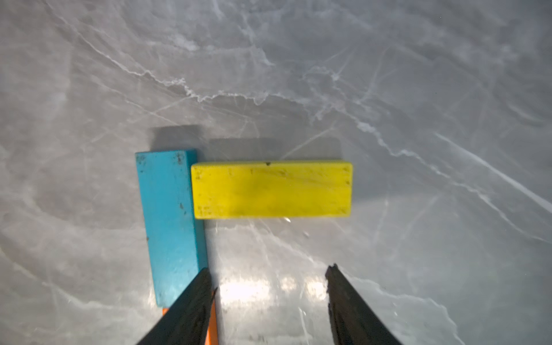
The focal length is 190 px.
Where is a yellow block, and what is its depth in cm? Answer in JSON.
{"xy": [238, 189], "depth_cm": 10.9}
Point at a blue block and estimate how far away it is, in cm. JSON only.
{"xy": [175, 233], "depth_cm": 11.3}
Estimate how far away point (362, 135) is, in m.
0.119
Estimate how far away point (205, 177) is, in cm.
10.8
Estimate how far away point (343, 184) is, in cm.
10.8
